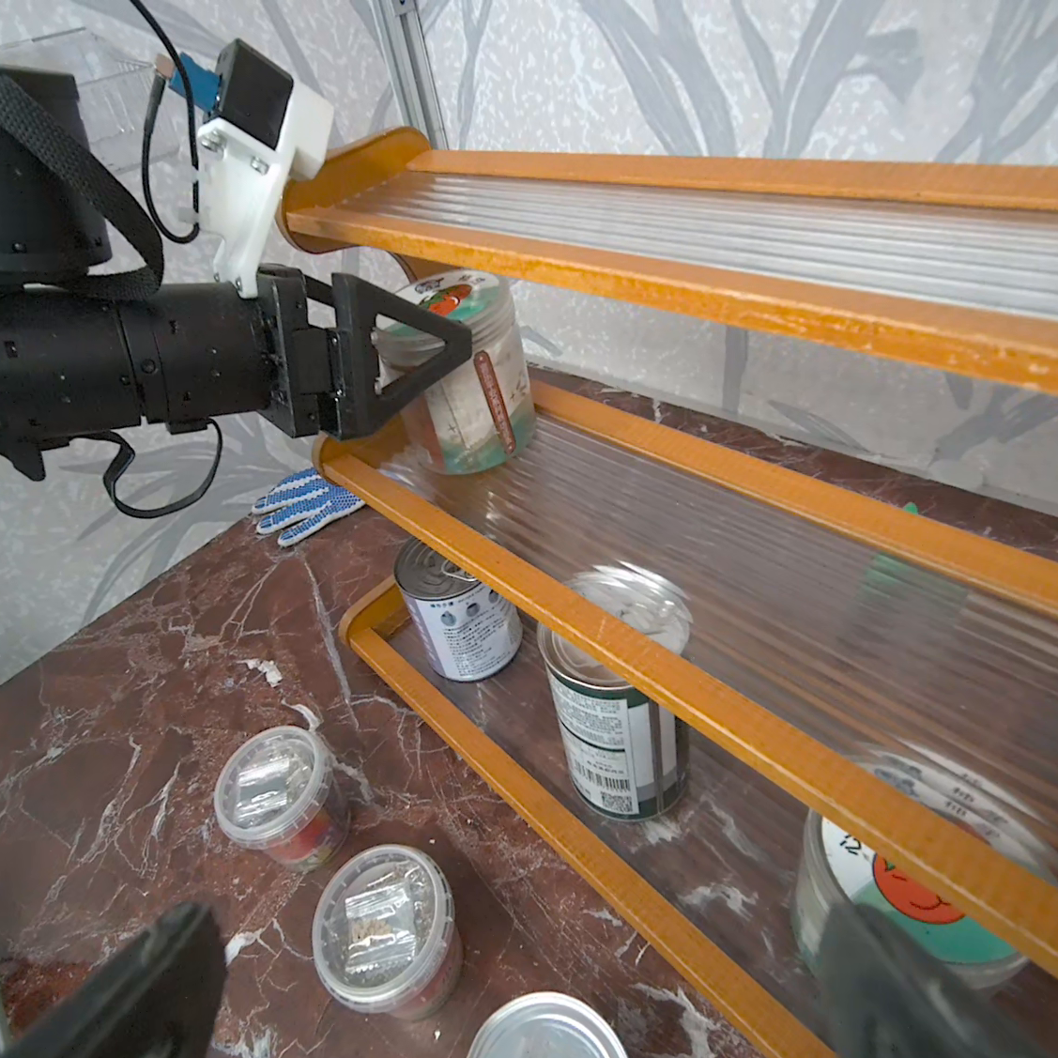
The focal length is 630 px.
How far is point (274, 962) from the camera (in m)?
0.373
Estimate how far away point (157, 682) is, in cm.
55.3
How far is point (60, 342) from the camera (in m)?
0.252
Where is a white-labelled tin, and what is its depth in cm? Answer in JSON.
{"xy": [466, 623], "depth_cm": 42.6}
